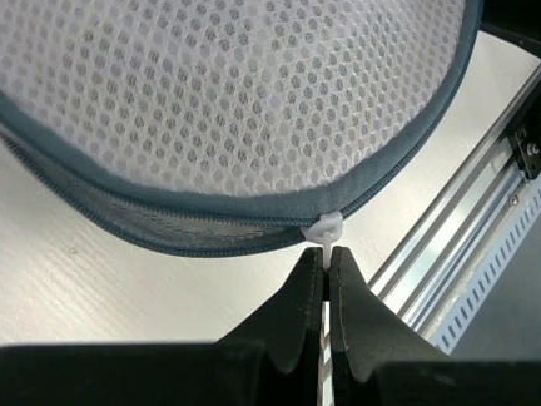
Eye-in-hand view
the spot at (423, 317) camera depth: 40.5 centimetres
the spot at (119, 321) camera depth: 26.1 centimetres
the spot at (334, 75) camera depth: 13.0 centimetres
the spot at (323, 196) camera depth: 12.5 centimetres
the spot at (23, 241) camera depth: 23.1 centimetres
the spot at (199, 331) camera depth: 28.8 centimetres
